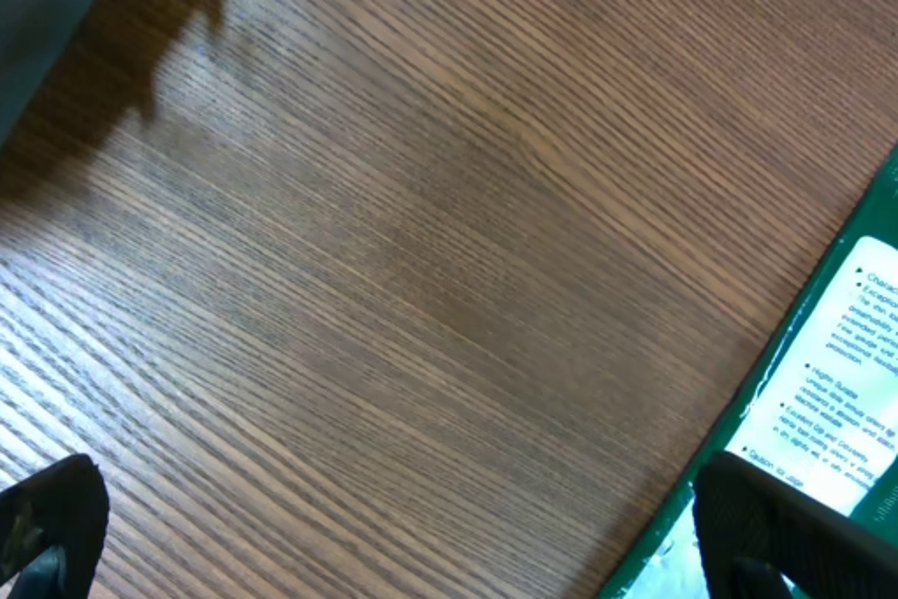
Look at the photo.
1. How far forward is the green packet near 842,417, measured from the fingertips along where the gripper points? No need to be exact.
7cm or so.
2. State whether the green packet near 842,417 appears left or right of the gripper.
I'd say right.
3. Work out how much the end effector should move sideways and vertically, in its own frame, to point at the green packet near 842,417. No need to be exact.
Shift 14cm right and 5cm down.
